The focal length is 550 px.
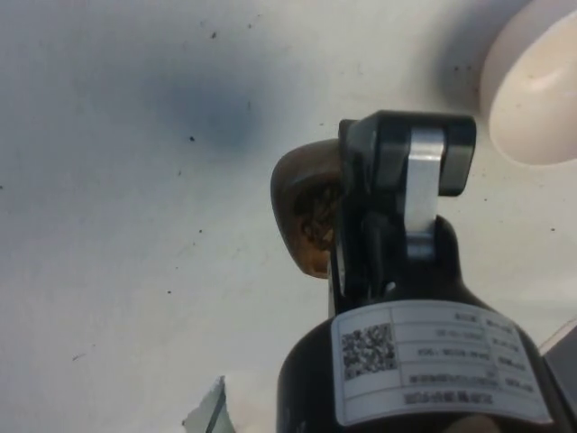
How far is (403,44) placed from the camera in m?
0.342

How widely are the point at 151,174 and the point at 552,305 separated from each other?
1.588ft

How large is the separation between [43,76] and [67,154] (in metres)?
0.057

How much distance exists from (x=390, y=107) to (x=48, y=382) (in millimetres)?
427

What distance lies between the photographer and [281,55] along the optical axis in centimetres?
33.1

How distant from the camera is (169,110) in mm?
345

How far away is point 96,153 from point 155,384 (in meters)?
0.319

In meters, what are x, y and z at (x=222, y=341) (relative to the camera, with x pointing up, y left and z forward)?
(-0.116, 0.069, 0.555)

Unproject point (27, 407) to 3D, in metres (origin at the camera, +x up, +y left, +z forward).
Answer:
(-0.189, 0.274, 0.577)

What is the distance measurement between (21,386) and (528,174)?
0.512 metres

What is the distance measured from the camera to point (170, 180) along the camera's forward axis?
387 millimetres

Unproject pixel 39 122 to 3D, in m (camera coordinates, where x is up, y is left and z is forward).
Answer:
(0.063, 0.152, 0.335)

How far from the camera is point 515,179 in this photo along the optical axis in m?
0.456

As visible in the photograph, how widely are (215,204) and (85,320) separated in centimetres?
17.7

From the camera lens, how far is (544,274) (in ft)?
1.893

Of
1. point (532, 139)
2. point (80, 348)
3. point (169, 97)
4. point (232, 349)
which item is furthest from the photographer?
point (232, 349)

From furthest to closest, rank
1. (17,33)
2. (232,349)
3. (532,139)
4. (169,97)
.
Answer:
(232,349) → (532,139) → (169,97) → (17,33)

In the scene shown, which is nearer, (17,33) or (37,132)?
(17,33)

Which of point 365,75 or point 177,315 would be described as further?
point 177,315

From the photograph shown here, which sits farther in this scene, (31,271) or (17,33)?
(31,271)

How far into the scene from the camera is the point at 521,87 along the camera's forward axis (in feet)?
1.244

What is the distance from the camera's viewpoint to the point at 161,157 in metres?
0.371

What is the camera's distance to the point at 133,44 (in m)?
0.310
